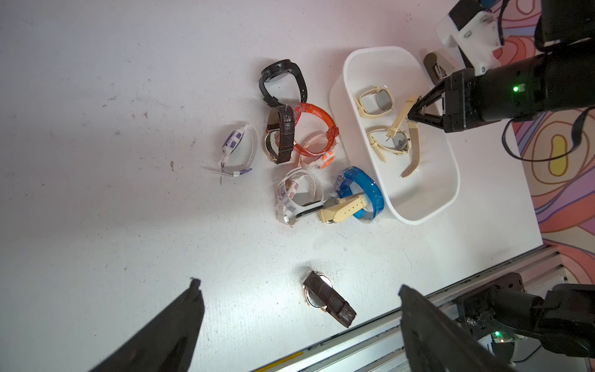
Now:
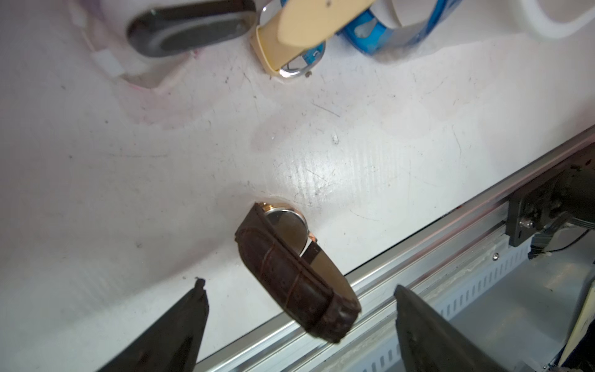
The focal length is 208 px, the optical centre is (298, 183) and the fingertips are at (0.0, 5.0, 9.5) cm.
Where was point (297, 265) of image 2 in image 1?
[333, 291]
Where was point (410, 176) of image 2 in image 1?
[383, 273]
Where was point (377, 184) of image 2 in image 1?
[365, 274]
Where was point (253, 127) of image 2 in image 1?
[314, 239]
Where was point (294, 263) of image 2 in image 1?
[332, 290]
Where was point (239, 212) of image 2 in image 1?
[304, 274]
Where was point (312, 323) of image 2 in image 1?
[337, 312]
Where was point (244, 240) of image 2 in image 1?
[311, 281]
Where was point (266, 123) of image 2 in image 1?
[318, 238]
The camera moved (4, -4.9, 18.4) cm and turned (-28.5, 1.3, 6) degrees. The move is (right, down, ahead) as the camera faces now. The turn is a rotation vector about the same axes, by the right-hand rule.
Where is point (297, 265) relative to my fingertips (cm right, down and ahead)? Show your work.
Match in image 1: (333, 291)
Lens distortion: small, but non-square pixels can throw off triangulation
Depth ≈ 8.9 cm
Right of the camera ≈ 0.0 cm
Down from the camera ≈ 3.3 cm
Offset = (right, down, depth) − fingertips = (0.0, 3.3, 8.9) − (0.0, 5.0, 9.5) = (0.0, -1.7, -0.6) cm
Would closing now pinch that exact spot? no
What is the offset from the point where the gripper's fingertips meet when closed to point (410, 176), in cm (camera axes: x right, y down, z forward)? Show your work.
Match in image 1: (383, 273)
Lens distortion: small
Without the rotation = (383, 273) rotated by (28.5, -1.3, -6) degrees = (375, 156)
Disparity in x = 375 − 410 = -35 px
Pixels from centre = 375 − 298 = 77 px
Depth = (focal length × move right − pixels from centre × move ahead) ÷ disparity = (208 × 4 − 77 × 18.4) ÷ (-35) = (832 − 1416.8) ÷ (-35) = -584.8 ÷ (-35) = 16.7 cm
Right of the camera = (x − centre x) × depth ÷ focal length = (410 − 298) × 16.7 ÷ 208 = 9.0 cm
Down from the camera = (y − centre y) × depth ÷ focal length = (176 − 183) × 16.7 ÷ 208 = -0.6 cm
Offset = (right, down, depth) − fingertips = (9.0, -0.6, 16.7) − (0.0, 5.0, 9.5) = (9.0, -5.6, 7.2) cm
Would closing now pinch that exact spot? no
